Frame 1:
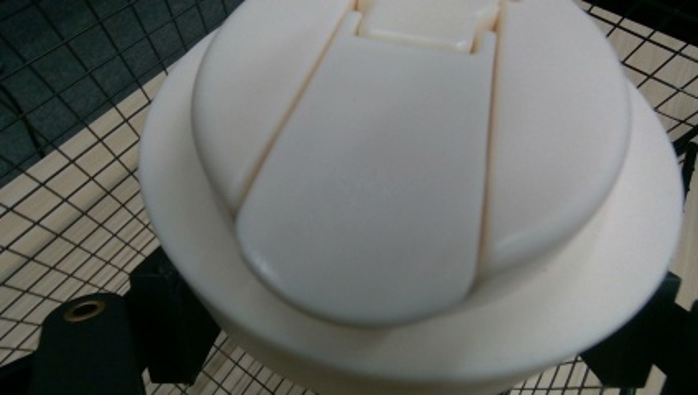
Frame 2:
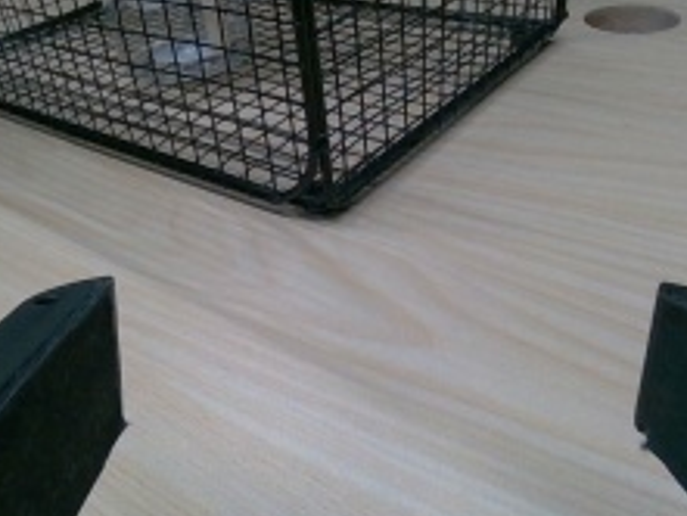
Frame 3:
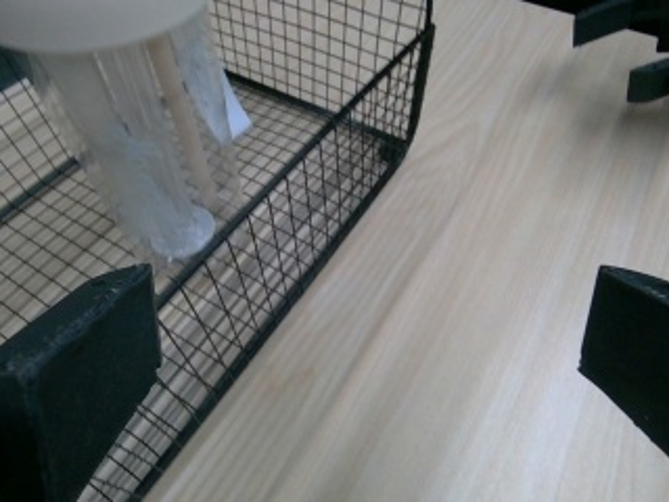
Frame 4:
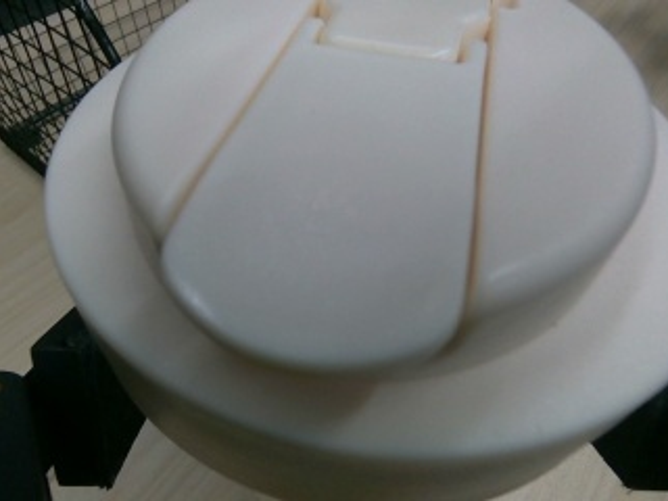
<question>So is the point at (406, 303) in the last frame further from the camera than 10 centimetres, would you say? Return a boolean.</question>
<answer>false</answer>
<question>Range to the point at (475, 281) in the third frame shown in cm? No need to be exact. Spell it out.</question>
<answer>twenty-eight centimetres</answer>
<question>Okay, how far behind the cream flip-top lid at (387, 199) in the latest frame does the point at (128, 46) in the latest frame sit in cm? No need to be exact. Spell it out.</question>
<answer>thirty-two centimetres</answer>
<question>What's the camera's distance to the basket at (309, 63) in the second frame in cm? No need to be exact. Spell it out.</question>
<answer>twenty-one centimetres</answer>
